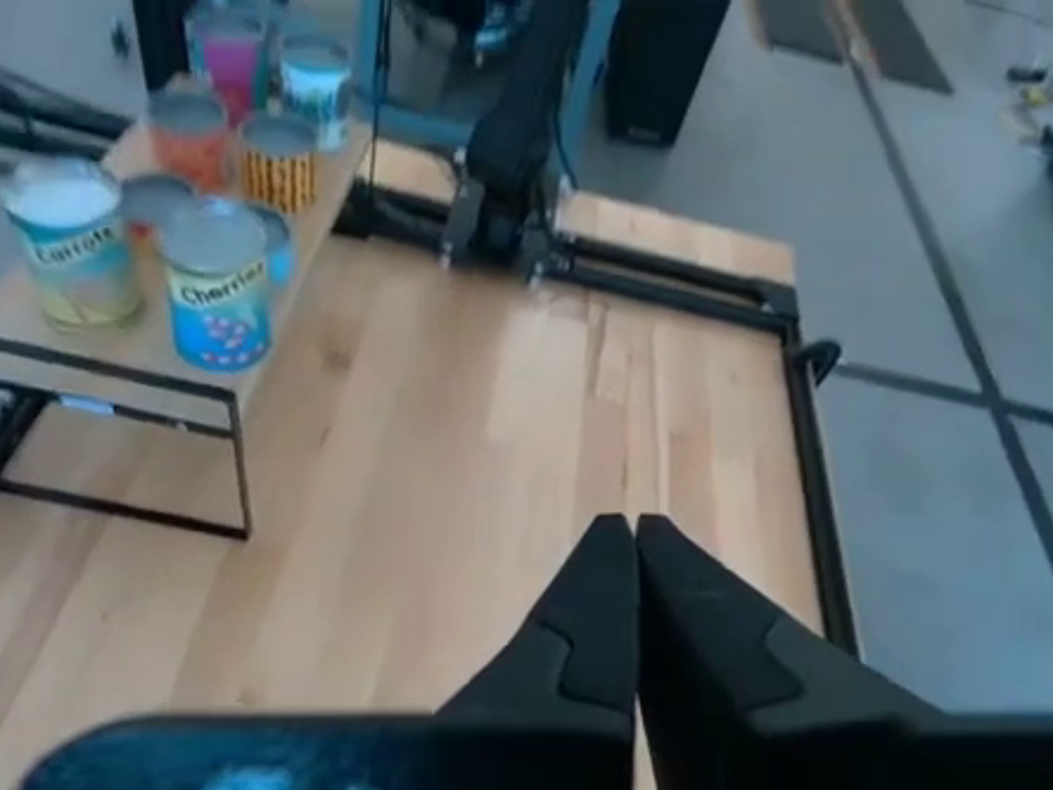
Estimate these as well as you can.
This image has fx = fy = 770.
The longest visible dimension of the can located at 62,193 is 10.7 cm.
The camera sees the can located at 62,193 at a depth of 48.5 cm.
